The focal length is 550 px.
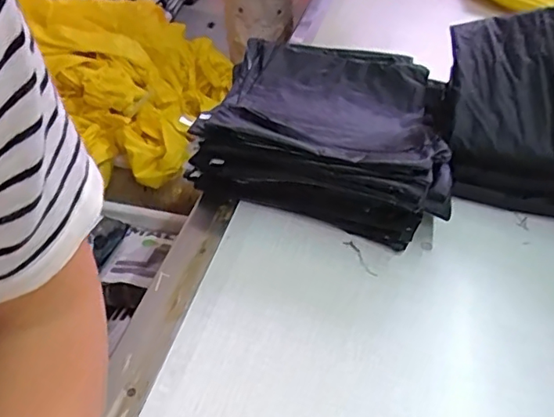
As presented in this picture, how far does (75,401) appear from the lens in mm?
293

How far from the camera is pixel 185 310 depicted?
56.2cm

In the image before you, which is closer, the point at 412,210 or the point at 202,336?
the point at 202,336

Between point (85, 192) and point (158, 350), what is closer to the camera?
point (85, 192)

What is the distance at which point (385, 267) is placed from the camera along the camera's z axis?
24.65 inches

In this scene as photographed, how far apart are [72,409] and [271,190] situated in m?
0.409

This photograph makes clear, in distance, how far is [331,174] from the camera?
64.0 centimetres

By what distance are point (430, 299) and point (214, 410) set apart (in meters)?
0.267

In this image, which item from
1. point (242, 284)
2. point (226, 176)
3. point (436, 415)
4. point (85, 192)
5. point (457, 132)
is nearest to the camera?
point (85, 192)

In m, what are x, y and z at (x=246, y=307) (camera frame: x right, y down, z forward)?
(-0.032, 0.102, 0.571)

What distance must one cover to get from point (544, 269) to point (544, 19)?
420 mm

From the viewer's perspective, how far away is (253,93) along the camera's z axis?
0.841m

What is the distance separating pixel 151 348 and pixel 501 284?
1.279 feet

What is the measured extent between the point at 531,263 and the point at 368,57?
0.419 m

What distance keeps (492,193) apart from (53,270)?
0.596 metres

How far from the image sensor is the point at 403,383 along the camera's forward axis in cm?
52.6

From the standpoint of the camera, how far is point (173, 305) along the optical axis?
0.559 m

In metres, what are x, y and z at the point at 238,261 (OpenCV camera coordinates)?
(-0.043, 0.059, 0.616)

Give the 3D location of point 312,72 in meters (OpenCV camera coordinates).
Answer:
(0.057, -0.217, 0.885)

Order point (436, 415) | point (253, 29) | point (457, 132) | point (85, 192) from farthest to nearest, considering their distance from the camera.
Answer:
point (253, 29) → point (457, 132) → point (436, 415) → point (85, 192)

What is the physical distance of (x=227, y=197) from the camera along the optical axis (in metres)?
0.689

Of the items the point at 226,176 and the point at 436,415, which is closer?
the point at 436,415

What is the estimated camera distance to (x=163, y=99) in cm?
151.2
